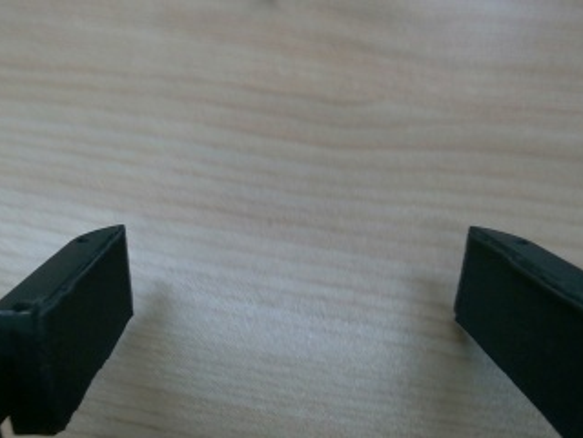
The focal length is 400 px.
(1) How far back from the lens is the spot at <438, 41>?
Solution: 15.7 cm.
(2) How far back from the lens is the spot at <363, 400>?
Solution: 9.7 cm.
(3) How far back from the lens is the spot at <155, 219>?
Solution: 11.5 cm.
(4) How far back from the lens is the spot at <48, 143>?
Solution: 12.5 cm.
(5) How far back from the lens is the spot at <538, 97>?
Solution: 14.7 cm.
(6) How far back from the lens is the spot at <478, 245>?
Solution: 8.4 cm.
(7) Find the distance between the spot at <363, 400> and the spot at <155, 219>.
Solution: 7.5 cm.
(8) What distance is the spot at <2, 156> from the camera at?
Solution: 12.1 cm.
